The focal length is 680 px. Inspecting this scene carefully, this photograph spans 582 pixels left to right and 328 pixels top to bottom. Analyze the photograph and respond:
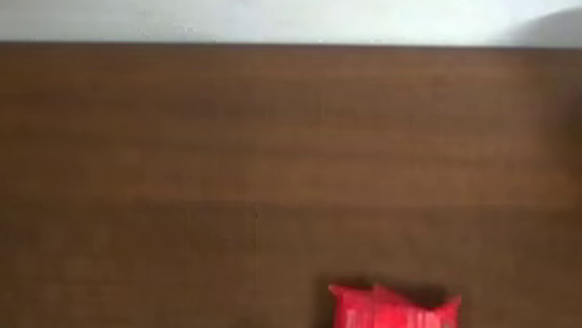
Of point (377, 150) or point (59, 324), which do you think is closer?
point (59, 324)

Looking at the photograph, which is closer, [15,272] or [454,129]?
[15,272]

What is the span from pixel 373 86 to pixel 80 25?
0.266 metres

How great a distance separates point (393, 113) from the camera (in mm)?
576

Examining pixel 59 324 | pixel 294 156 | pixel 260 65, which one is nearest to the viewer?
pixel 59 324

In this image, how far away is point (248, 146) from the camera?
0.565 metres

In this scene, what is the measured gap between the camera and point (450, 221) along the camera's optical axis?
1.758ft

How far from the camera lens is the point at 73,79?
1.947 ft

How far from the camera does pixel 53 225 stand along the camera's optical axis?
53.6 cm

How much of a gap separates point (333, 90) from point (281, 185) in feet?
0.328

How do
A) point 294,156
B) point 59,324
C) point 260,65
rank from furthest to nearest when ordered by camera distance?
point 260,65 → point 294,156 → point 59,324

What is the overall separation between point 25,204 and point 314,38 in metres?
0.286

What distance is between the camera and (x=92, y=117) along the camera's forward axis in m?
0.578

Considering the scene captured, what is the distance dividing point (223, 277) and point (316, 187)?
0.103 meters

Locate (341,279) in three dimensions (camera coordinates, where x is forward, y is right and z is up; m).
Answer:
(0.517, 0.038, -0.087)

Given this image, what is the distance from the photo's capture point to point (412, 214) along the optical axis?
0.538 metres

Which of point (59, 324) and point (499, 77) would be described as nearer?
point (59, 324)

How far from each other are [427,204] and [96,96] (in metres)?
0.296

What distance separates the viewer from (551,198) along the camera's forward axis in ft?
1.780

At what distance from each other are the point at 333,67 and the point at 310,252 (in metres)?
0.170

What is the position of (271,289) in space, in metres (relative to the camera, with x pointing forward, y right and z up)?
(0.513, -0.016, -0.095)

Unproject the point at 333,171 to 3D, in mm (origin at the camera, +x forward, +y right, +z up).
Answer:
(554, 34, -6)

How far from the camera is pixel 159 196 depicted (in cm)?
54.6
